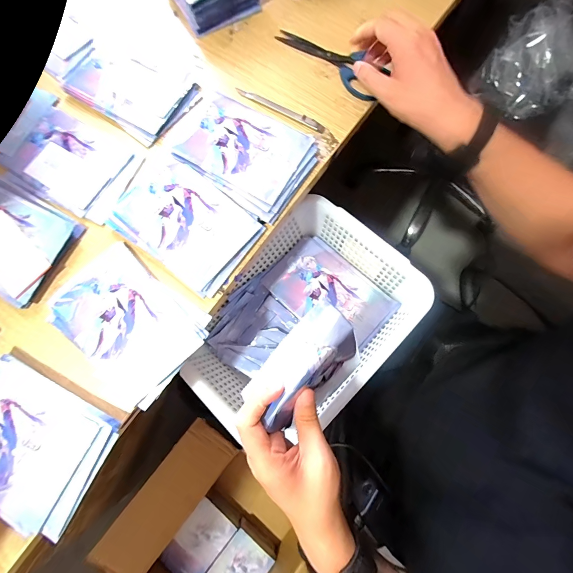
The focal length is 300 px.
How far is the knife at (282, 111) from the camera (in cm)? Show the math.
Opposite edges: (237, 88), (325, 130)
Actual size parallel to the image plane: about 14.6 cm
Apparent size = sqrt((325 - 237)^2 + (130 - 88)^2) = 98 px
Distance = focal length * actual size / apparent size = 300 * 14.6 / 98 = 44.7 cm
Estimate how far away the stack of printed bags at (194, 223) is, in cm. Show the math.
Opposite edges: (130, 182), (238, 264)
Actual size parallel to the image plane: about 18.3 cm
Apparent size = sqrt((238 - 130)^2 + (264 - 182)^2) = 136 px
Distance = focal length * actual size / apparent size = 300 * 18.3 / 136 = 40.4 cm
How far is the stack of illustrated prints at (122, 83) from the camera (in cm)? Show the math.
Opposite edges: (89, 48), (184, 113)
Actual size parallel to the image plane: about 18.0 cm
Apparent size = sqrt((184 - 89)^2 + (113 - 48)^2) = 115 px
Distance = focal length * actual size / apparent size = 300 * 18.0 / 115 = 47.0 cm
